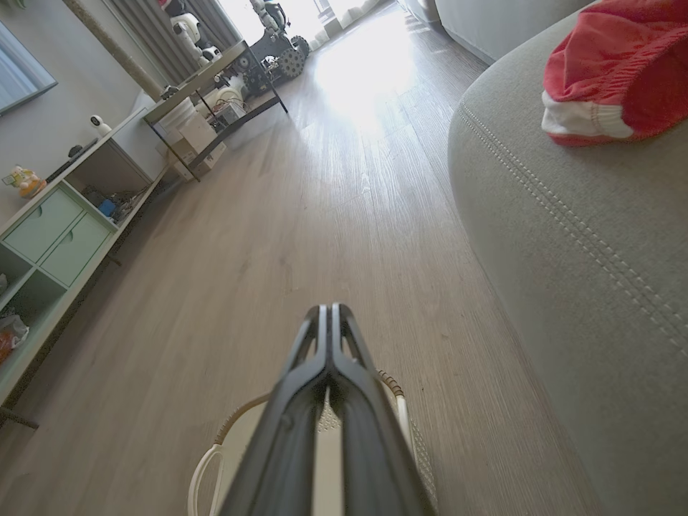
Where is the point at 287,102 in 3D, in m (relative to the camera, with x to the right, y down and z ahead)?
(-0.375, -1.036, 2.363)

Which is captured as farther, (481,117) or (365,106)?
(365,106)

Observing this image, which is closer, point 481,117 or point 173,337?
point 481,117

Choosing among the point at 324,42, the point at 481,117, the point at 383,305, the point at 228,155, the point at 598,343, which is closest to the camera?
the point at 598,343

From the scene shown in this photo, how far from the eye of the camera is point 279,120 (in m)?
2.155

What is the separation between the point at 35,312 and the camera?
1.361 m

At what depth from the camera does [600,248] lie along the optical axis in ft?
0.664

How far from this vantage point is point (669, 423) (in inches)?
6.03

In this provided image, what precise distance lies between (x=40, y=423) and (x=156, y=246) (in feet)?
2.858

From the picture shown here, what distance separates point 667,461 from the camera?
153mm

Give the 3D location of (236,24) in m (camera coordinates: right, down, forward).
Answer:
(-0.949, -2.060, 3.072)

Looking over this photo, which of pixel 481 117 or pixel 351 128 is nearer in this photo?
pixel 481 117

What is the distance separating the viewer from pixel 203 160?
2.162 meters

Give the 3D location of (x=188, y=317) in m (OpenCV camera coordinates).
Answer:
(-0.476, 0.183, 1.075)

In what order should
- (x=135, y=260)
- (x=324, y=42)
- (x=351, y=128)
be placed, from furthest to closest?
1. (x=324, y=42)
2. (x=135, y=260)
3. (x=351, y=128)

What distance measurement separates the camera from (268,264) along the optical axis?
104.4 cm

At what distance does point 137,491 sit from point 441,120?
119.9 cm

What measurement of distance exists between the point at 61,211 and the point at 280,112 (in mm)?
1356

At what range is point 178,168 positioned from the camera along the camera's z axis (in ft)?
7.176

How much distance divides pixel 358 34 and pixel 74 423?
285.7 centimetres

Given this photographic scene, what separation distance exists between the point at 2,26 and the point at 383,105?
2.348 meters

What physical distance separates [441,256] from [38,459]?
1.271 metres

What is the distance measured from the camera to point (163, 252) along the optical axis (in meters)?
1.612
